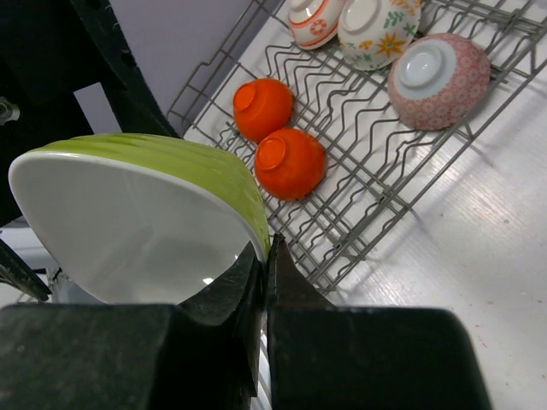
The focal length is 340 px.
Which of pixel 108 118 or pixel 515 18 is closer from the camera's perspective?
pixel 515 18

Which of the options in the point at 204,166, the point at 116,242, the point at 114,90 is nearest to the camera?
the point at 204,166

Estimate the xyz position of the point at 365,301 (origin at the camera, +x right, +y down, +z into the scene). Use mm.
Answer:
(107, 123, 421)

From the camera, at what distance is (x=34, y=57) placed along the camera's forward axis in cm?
17.4

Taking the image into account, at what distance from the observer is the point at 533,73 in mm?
357

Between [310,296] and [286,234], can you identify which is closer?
[310,296]

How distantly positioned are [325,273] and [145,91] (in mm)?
344

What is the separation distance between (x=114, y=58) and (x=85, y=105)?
54.0 cm

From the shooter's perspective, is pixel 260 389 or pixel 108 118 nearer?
pixel 260 389

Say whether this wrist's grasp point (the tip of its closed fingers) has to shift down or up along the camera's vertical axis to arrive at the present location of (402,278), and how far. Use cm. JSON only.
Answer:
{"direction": "down", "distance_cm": 7.1}

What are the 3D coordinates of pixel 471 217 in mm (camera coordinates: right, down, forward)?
(212, 16, 370)

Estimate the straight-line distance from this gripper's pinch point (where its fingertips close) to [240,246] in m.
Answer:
0.023

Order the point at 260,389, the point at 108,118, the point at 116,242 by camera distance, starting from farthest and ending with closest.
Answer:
the point at 108,118
the point at 116,242
the point at 260,389

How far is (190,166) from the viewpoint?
0.374 feet

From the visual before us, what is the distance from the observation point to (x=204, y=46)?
0.668 meters

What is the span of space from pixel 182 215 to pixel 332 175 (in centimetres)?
34.5

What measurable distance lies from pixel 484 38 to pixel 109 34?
1.372 feet

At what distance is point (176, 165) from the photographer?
4.39 inches

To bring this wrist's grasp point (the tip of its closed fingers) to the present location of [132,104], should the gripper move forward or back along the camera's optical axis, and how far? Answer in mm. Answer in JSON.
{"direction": "forward", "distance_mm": 37}

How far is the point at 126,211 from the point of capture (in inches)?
6.41

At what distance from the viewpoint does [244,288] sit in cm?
8.8

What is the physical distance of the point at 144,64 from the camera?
63.4 centimetres

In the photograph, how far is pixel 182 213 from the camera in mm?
168

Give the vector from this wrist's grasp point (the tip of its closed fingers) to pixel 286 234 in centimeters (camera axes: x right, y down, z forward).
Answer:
(1.5, 2.9, 36.3)

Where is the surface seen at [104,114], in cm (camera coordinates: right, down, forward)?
(-34.8, -17.7, 66.2)

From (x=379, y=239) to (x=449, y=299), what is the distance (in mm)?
104

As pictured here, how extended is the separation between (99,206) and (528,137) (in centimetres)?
40.8
